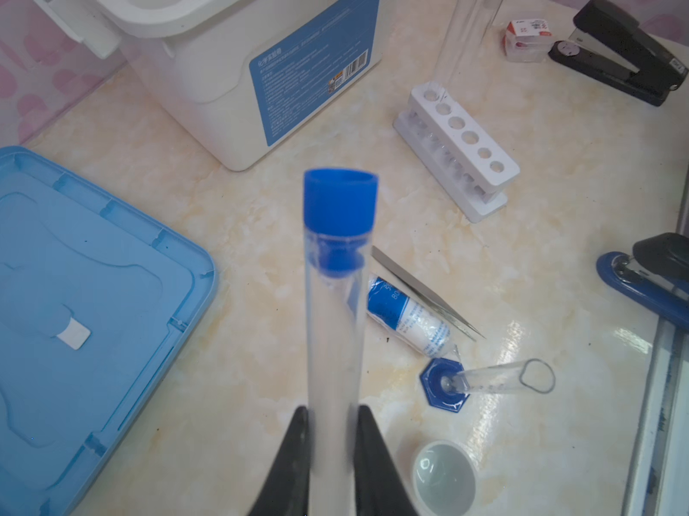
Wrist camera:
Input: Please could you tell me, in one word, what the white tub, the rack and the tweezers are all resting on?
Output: Table
Input: If I'm looking through this camera, how far away is the metal tweezers @ <424, 293> in m? Reply in plain English.
Output: 0.284 meters, roughly.
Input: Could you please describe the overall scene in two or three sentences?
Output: A dark gripper is holding a clear tube above a pale, marbled tabletop scattered with small lab and office items. Around it are a white tub, a light blue lid or tray, a rack with holes, tweezers, and a small white cup. Staplers can be seen towards the right side.
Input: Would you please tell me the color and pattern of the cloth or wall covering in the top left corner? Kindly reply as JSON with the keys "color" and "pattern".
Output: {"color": "pink", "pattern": "spots"}
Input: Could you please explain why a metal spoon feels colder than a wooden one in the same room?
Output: Metal conducts heat away from your hand faster than wood does, so it feels colder even at the same temperature.
